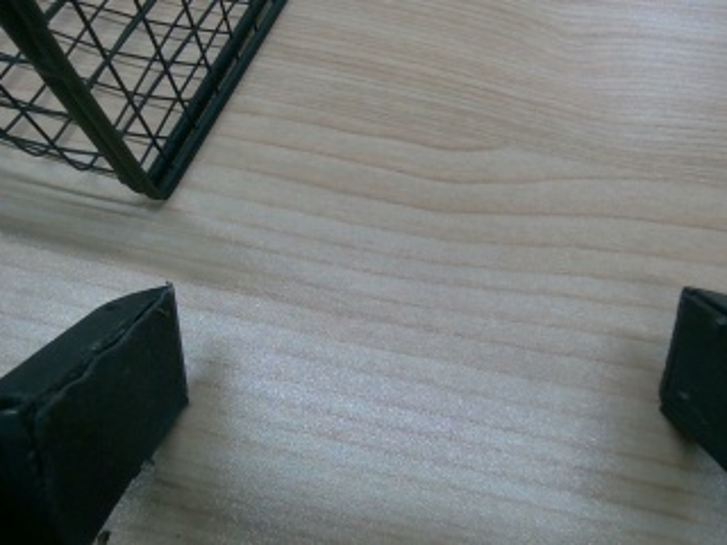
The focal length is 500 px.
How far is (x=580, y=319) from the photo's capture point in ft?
0.332

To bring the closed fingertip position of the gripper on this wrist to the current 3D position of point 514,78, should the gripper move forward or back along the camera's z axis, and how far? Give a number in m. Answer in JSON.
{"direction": "forward", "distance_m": 0.020}

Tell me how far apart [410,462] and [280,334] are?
0.117 feet

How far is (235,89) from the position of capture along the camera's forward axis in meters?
0.133

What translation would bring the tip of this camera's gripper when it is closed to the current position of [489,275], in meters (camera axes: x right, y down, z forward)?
(0.015, -0.006, -0.006)

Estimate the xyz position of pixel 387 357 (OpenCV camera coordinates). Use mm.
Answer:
(5, 17, 99)

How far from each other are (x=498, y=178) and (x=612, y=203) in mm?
27

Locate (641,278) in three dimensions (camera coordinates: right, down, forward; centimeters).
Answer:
(6.1, 0.1, 10.5)

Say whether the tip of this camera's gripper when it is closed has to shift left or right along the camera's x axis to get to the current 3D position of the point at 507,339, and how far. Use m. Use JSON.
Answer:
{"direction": "right", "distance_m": 0.017}

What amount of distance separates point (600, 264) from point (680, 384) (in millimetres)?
35

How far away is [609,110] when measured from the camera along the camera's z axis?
12.6 centimetres

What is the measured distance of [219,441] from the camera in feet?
0.306

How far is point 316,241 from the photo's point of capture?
112 millimetres

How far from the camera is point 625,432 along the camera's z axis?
9.1cm

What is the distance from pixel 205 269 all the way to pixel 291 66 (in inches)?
2.52

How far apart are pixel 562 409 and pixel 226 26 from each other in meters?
0.130

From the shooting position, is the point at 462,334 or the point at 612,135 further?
the point at 612,135

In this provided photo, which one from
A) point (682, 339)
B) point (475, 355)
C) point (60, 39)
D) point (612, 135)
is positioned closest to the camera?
point (682, 339)

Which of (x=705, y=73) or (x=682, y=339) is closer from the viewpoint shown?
(x=682, y=339)

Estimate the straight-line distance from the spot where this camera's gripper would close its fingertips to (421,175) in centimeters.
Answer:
3.0

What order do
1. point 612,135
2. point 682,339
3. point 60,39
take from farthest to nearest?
point 60,39, point 612,135, point 682,339

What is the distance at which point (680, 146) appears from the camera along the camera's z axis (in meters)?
0.120

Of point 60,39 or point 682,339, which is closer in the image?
point 682,339

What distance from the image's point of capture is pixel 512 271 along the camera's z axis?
0.107 metres

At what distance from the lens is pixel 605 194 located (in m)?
0.115

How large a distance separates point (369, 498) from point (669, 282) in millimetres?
77

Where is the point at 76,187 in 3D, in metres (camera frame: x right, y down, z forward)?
(-0.069, -0.021, 0.121)
